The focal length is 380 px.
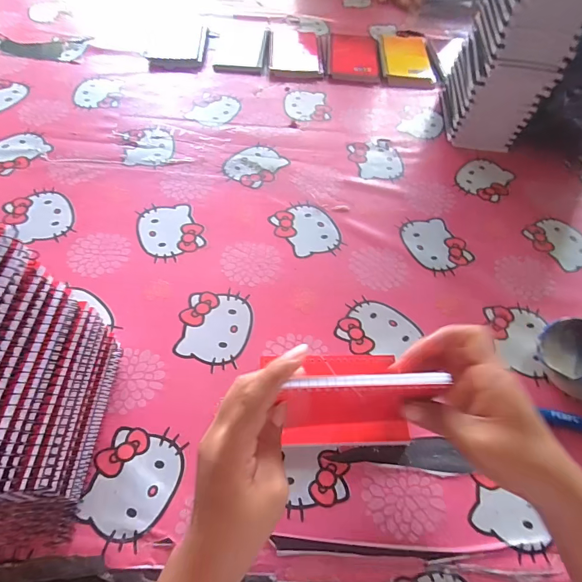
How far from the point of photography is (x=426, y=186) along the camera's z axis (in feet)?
1.722

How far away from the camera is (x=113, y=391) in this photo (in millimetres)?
352

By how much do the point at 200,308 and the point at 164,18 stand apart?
633mm

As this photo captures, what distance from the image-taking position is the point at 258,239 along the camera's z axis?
0.462 meters

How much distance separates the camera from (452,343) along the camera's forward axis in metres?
0.283

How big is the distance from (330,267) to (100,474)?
0.975 feet

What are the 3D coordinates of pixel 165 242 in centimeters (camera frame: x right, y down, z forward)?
(-14.7, -5.6, 45.0)

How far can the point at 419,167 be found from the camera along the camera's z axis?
54.4 cm

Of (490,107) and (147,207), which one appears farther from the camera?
(490,107)

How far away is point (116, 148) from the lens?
529 mm

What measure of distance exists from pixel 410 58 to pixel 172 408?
686mm

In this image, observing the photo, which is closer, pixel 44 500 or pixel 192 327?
pixel 44 500

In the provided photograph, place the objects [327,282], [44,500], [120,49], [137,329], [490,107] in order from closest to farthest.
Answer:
[44,500] < [137,329] < [327,282] < [490,107] < [120,49]

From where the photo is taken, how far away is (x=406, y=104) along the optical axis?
0.626m

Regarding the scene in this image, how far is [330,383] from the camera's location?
28.7cm

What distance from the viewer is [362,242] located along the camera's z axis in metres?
0.464

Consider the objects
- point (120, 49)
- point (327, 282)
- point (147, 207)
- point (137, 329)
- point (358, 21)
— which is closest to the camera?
point (137, 329)

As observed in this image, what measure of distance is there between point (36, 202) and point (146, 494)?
0.373 m

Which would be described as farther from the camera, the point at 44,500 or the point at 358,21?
the point at 358,21

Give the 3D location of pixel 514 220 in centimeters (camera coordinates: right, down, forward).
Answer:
(29.0, -9.2, 49.9)

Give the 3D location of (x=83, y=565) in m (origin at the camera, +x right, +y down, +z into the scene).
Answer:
(-0.154, 0.203, 0.284)

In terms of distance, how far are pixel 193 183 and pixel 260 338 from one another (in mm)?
240

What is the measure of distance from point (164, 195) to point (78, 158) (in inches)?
5.49
